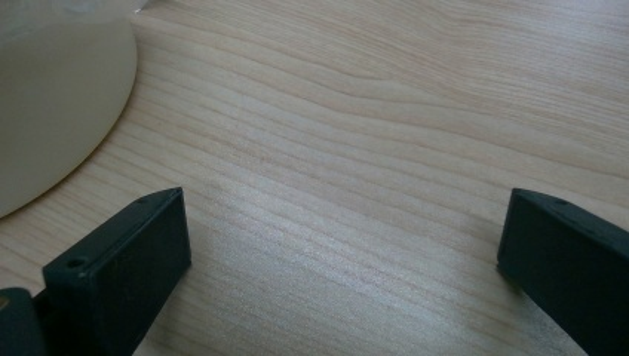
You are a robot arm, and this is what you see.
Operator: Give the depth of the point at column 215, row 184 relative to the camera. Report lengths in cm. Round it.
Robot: 11 centimetres
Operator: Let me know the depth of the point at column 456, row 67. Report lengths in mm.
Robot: 131 millimetres
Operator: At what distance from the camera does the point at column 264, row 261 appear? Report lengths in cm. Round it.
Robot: 10 centimetres
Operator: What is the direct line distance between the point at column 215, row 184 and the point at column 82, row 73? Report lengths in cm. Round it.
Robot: 8 centimetres
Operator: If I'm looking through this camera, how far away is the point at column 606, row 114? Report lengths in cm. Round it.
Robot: 12 centimetres
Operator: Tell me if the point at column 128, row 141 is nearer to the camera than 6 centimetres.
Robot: nope
